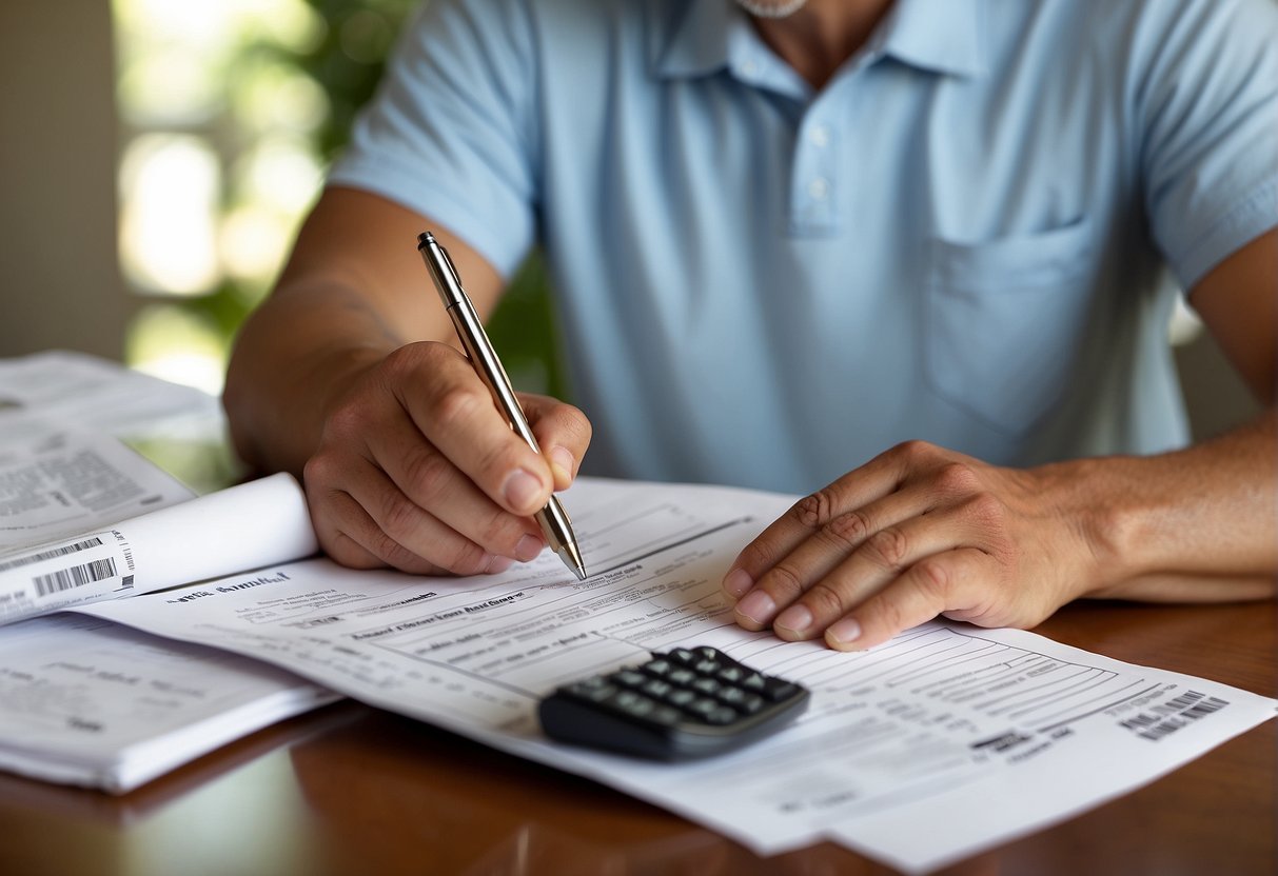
the silver pen length estimate: 5.5 in
the shirt pocket physical width: 4.2 in
more distant: the shirt pocket or the silver pen: the shirt pocket
Distance (the black calculator at [673, 708], the shirt pocket at [1006, 322]): 21.7 in
viewer distance to the black calculator: 21.9 in
